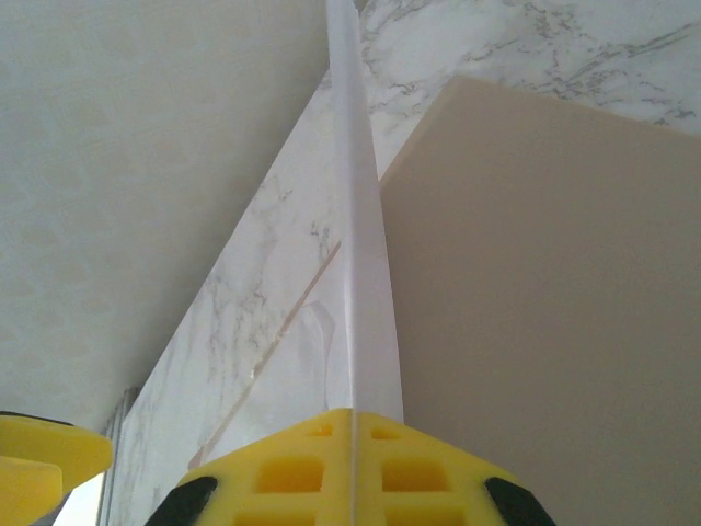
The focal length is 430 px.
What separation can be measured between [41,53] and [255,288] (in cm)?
26.1

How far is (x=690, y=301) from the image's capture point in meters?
0.106

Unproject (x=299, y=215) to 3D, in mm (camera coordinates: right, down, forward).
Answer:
(-37, -38, 318)

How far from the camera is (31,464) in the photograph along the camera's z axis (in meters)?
0.158

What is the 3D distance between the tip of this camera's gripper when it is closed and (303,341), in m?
0.158

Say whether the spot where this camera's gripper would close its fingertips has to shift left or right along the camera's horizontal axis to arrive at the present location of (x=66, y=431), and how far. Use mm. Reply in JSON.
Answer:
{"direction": "left", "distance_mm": 154}

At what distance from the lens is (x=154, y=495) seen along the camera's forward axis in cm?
35.2

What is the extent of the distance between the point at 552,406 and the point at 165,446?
352 mm

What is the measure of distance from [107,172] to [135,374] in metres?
0.268

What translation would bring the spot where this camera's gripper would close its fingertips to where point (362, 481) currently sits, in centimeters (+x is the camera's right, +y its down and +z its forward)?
(0.1, -0.5, -3.0)

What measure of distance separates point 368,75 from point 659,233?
0.241 meters

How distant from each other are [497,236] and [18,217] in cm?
44.5

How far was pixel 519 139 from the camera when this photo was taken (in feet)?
0.559

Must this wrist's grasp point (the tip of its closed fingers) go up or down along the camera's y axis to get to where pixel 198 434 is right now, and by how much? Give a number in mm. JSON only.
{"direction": "down", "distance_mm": 91}

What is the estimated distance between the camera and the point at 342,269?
9.58 inches

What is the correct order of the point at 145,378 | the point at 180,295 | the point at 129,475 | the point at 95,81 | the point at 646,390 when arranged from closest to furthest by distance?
the point at 646,390
the point at 95,81
the point at 129,475
the point at 180,295
the point at 145,378

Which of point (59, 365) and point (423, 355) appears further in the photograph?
point (59, 365)

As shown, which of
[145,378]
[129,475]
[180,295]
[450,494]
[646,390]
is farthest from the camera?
[145,378]

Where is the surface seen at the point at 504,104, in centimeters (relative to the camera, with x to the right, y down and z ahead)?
(6.6, -7.0, 18.5)

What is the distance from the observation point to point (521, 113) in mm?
175

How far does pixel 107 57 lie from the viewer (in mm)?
362

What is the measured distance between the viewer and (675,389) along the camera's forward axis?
102mm

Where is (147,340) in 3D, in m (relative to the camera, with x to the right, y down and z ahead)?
(-0.248, 0.090, 0.523)

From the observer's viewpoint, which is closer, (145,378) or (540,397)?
(540,397)

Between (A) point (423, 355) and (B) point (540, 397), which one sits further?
(A) point (423, 355)

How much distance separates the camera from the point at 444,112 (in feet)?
0.714

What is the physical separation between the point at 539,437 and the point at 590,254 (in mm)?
57
